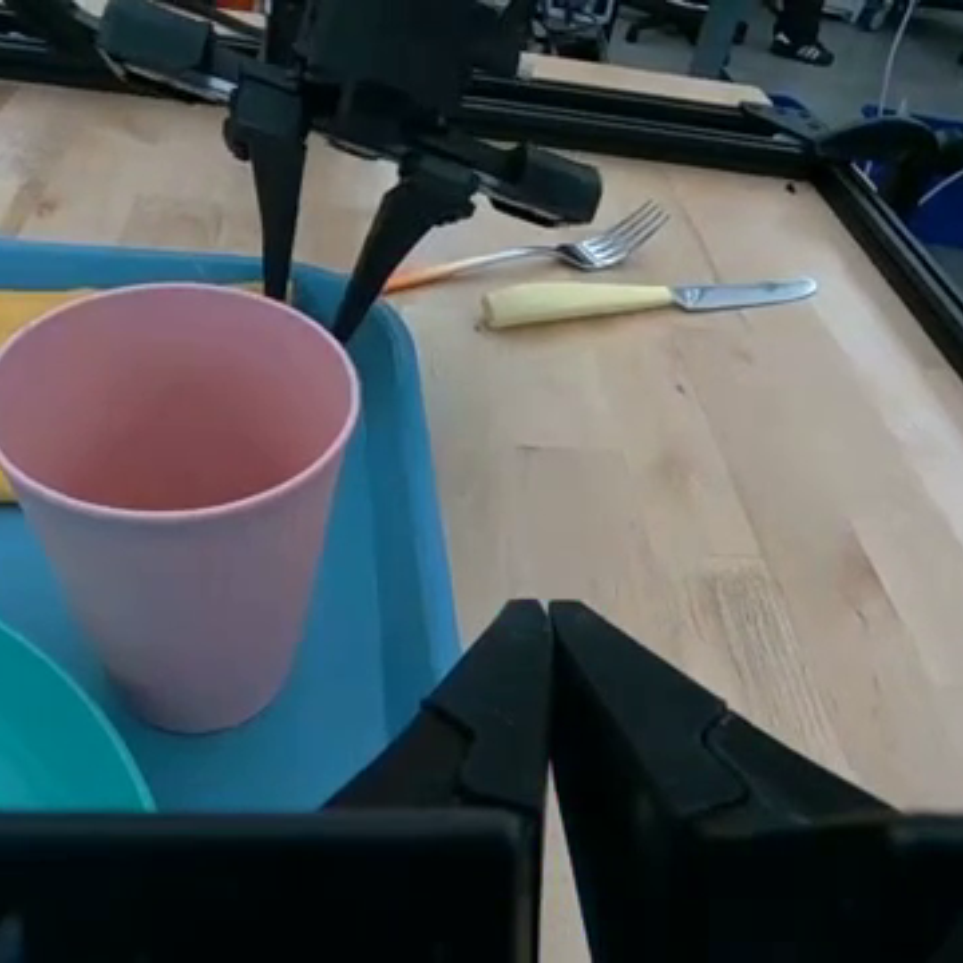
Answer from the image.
Q1. will need to grip the pink cup, how wide is it
(Unit: inches) Number only.
A1. 3.1

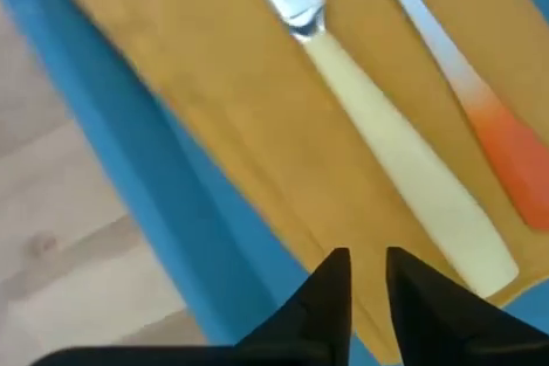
Q2. will need to grip the cream handle at 450,214, how wide is it
(Unit: inches) Number only.
A2. 0.7

